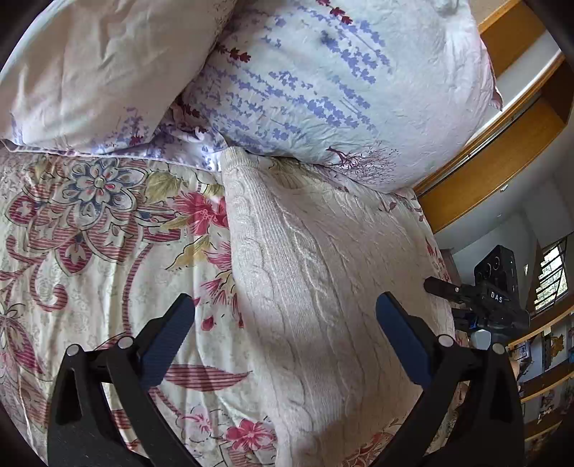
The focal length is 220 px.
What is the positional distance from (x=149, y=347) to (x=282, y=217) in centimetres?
10.5

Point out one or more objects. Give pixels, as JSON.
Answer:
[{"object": "sweater", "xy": [323, 287]}]

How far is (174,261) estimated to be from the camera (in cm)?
13.3

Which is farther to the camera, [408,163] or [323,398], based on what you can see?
[408,163]

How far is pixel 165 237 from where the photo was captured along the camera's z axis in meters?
0.136

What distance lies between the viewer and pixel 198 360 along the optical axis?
0.109 metres

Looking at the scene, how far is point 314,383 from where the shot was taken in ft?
0.297

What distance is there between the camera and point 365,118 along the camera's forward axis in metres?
0.194

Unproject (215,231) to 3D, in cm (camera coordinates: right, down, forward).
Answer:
(-5.4, -0.2, 16.1)

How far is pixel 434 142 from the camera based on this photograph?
0.230 metres

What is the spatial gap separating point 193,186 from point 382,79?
19.8 centimetres

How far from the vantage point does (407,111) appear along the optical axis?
185 mm

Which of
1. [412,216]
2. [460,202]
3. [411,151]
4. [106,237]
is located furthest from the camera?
[460,202]

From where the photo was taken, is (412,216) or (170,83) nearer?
(170,83)

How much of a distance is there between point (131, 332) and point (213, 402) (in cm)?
6.4

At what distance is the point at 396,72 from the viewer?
148mm

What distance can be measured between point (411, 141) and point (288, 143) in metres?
0.155

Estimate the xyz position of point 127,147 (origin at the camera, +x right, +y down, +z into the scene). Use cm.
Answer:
(-13.5, -7.4, 14.2)
